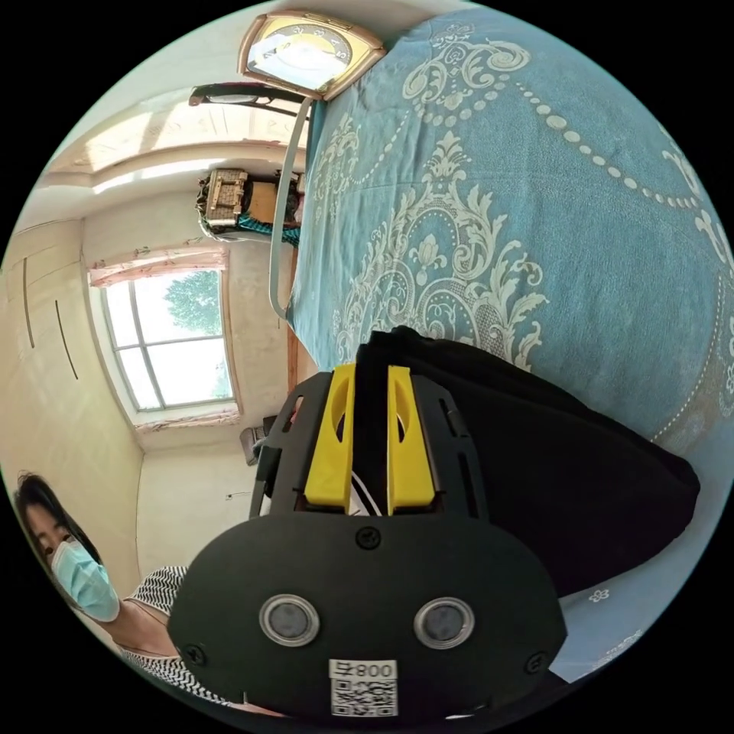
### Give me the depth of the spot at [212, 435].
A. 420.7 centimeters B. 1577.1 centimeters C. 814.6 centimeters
A. 420.7 centimeters

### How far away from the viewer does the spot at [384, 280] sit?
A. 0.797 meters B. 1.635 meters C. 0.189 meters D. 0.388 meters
D. 0.388 meters

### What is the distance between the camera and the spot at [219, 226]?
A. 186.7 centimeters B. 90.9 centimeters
A. 186.7 centimeters

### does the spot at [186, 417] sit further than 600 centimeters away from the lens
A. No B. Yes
A. No

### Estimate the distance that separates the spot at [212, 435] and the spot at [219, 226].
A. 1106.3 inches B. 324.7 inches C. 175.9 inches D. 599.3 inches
C. 175.9 inches

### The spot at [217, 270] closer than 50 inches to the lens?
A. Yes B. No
B. No

